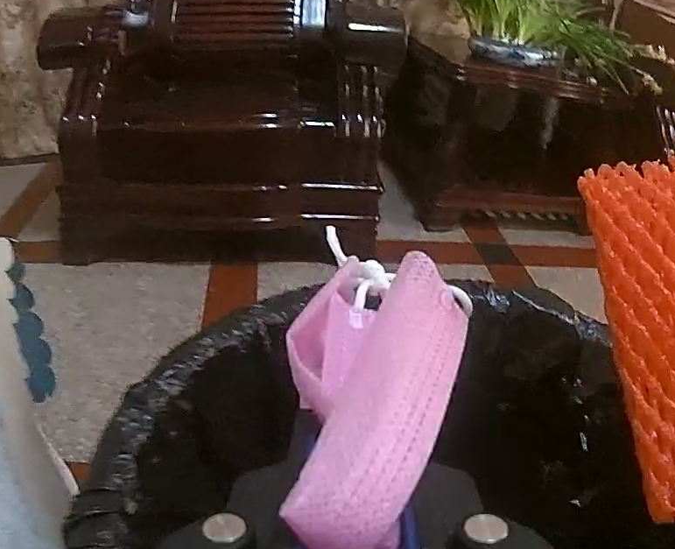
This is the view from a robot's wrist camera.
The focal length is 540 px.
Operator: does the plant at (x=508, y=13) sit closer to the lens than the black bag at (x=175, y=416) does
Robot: no
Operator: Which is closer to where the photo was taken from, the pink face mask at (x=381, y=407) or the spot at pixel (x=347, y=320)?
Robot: The pink face mask at (x=381, y=407), it seems.
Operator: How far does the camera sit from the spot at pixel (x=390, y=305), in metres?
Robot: Maybe 0.115 m.
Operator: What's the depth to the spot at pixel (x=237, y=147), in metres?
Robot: Looks like 1.170 m.
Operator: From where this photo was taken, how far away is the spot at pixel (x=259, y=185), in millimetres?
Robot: It's about 1220 mm away.
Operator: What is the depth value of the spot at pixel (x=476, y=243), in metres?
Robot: About 1.507 m from the camera.
